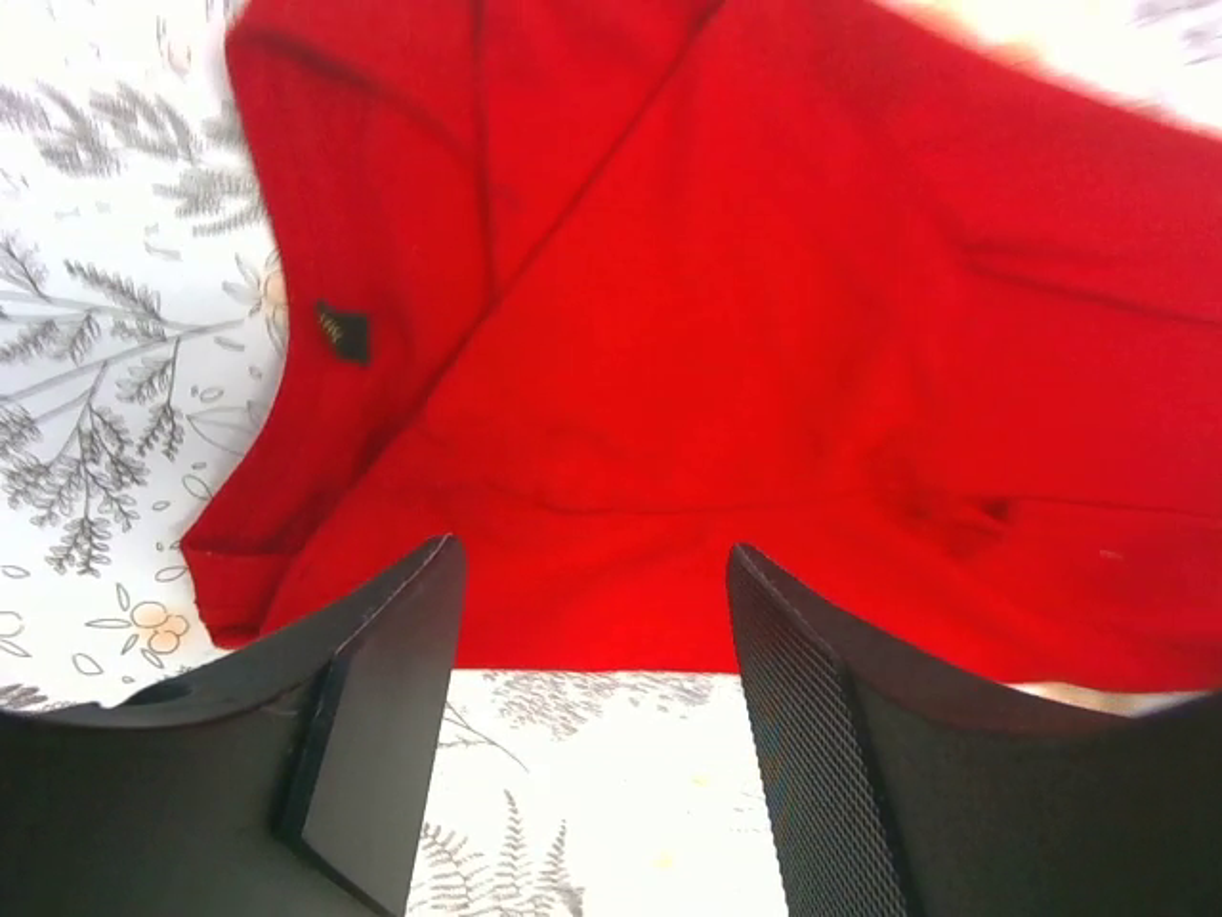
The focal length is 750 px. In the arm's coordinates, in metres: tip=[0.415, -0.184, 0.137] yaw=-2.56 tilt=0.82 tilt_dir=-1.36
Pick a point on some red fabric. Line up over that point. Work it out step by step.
Red fabric: pixel (799, 281)
Going straight down, the gripper lands at: (480, 483)
Offset right in the image ≈ 0.115 m
Offset up in the image ≈ 0.068 m
Image right, in the arm's axes = (cos(yaw), sin(yaw)) = (cos(-2.56), sin(-2.56)) = (-0.836, -0.549)
Image up, in the arm's axes = (-sin(yaw), cos(yaw)) = (0.549, -0.836)
Move = offset right · image right + offset up · image up = 0.115 · (-0.836, -0.549) + 0.068 · (0.549, -0.836) = (-0.059, -0.120) m
Goal = tip + move = (0.415, -0.184) + (-0.059, -0.120) = (0.356, -0.304) m
Distance to move = √((-0.059)² + (-0.120)²) = 0.134 m
Lined up before moving (within 0.02 m)? 0.134 ≥ 0.02, so no
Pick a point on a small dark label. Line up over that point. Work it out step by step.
Small dark label: pixel (346, 329)
Going straight down, the gripper lands at: (480, 483)
Offset right in the image ≈ -0.039 m
Offset up in the image ≈ 0.048 m
Image right, in the arm's axes = (cos(yaw), sin(yaw)) = (cos(-2.56), sin(-2.56)) = (-0.836, -0.549)
Image up, in the arm's axes = (-sin(yaw), cos(yaw)) = (0.549, -0.836)
Move = offset right · image right + offset up · image up = -0.039 · (-0.836, -0.549) + 0.048 · (0.549, -0.836) = (0.059, -0.019) m
Goal = tip + move = (0.415, -0.184) + (0.059, -0.019) = (0.474, -0.203) m
Distance to move = √(0.059² + (-0.019)²) = 0.062 m
Lined up before moving (within 0.02 m)? 0.062 ≥ 0.02, so no
